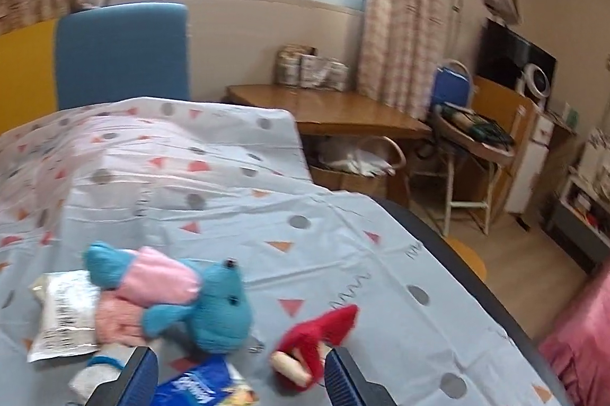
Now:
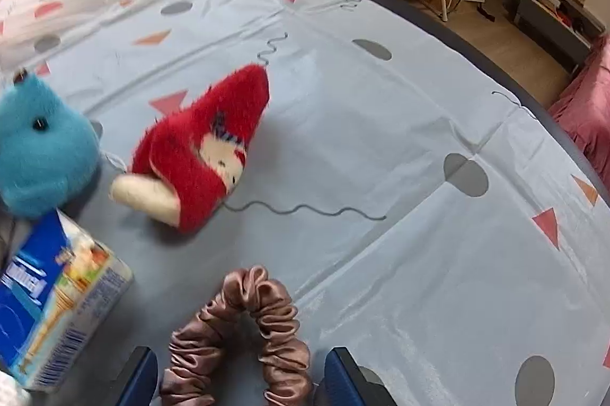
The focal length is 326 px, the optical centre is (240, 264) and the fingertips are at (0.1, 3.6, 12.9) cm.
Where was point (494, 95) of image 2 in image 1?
[488, 331]
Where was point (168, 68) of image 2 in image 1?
[292, 276]
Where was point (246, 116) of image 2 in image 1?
[341, 334]
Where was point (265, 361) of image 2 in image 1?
out of view
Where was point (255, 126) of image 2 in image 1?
[343, 340]
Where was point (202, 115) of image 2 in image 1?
[324, 330]
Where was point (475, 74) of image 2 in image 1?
[481, 316]
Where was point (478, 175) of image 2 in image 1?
[460, 386]
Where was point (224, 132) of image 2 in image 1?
[328, 341]
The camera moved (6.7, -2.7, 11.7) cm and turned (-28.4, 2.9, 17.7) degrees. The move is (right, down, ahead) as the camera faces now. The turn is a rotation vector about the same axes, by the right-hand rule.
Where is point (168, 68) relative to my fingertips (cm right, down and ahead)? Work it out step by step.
In image 1: (292, 276)
Lens distortion: too large to triangulate
Estimated depth ≈ 20.2 cm
Right of the camera ≈ -5.2 cm
Down from the camera ≈ -14.3 cm
Offset = (right, down, depth) - fingertips = (-5.2, -14.3, 20.2) - (0.1, 3.6, 12.9) = (-5.3, -17.9, 7.3) cm
Between the fingers? no
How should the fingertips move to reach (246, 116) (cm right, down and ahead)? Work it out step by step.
In image 1: (341, 334)
Lens distortion: too large to triangulate
Estimated depth ≈ 15.4 cm
Right of the camera ≈ 0.3 cm
Down from the camera ≈ -7.6 cm
Offset = (right, down, depth) - fingertips = (0.3, -7.6, 15.4) - (0.1, 3.6, 12.9) = (0.2, -11.2, 2.5) cm
Between the fingers? no
